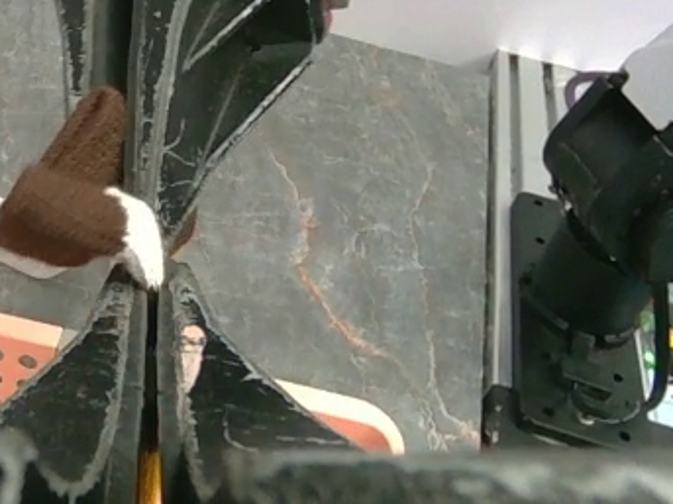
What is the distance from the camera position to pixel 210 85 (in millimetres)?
182

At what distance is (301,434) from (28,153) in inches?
19.88

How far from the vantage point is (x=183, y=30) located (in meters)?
0.16

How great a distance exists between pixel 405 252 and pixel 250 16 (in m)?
0.39

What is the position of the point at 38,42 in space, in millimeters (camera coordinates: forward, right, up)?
(627, -234, 165)

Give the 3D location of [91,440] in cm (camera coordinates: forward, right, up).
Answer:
(7.4, -2.2, -1.7)

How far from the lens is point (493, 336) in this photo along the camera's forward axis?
533 millimetres

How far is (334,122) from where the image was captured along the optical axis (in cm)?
65.2

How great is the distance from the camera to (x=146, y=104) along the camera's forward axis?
0.16 m

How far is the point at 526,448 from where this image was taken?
1.579 feet

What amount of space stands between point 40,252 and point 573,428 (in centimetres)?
41.3

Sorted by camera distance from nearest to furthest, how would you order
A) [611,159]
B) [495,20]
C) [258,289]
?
[611,159], [258,289], [495,20]

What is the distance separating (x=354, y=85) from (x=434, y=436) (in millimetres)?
325

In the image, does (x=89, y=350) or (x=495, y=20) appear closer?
(x=89, y=350)

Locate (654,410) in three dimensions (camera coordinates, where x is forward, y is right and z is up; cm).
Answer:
(52.3, 17.1, -8.6)

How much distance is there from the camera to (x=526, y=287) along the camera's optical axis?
0.55m

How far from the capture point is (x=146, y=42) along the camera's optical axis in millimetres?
157

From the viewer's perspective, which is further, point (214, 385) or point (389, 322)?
point (389, 322)

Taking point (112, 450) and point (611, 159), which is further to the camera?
point (611, 159)

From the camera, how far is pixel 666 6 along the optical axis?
0.75m

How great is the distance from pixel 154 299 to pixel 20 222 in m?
0.02

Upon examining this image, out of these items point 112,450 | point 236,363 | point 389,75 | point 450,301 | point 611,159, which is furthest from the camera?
point 389,75

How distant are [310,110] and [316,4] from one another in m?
0.45
